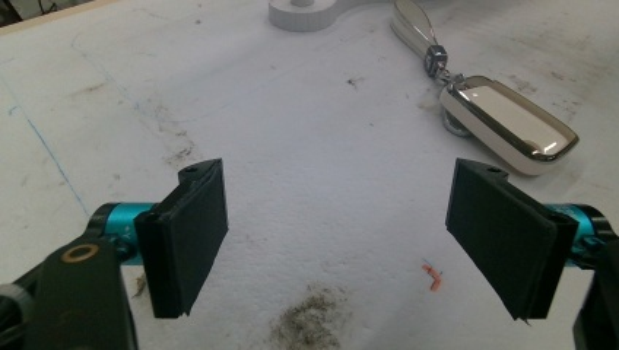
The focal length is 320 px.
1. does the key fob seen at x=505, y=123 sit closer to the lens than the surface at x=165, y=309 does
no
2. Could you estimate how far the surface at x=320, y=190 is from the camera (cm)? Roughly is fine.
16
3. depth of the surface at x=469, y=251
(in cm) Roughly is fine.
9
